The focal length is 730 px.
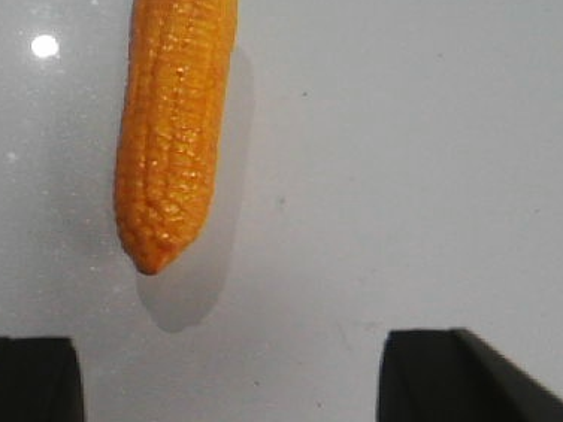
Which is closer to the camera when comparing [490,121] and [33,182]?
[33,182]

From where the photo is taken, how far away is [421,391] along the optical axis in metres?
0.100

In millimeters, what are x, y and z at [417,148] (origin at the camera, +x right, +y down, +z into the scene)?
(59, -28, 329)

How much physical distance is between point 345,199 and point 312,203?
14mm

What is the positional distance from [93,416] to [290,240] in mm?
104

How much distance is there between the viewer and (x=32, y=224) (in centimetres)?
29.4

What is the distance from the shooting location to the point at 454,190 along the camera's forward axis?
0.324m

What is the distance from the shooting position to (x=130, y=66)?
28.8 centimetres

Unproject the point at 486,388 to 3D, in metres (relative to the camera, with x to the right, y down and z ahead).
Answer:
(0.026, 0.023, 0.098)

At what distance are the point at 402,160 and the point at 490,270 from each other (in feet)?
0.191

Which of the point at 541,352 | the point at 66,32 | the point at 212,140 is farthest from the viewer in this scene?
the point at 66,32

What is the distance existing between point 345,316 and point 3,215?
0.476ft

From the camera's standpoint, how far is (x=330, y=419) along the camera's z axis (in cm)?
28.5

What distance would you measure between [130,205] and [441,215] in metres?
0.133

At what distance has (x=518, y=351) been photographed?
304 millimetres

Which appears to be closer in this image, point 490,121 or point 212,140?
point 212,140

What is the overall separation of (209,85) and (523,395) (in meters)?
0.212

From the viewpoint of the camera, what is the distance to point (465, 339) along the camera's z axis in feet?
0.357

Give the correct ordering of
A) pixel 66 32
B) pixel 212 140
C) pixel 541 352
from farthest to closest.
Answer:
pixel 66 32, pixel 541 352, pixel 212 140

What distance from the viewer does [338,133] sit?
0.326 m

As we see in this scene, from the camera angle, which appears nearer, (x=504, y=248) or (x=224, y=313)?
(x=224, y=313)

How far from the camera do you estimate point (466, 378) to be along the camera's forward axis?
102mm

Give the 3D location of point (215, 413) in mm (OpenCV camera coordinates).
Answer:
(-25, 77, 280)
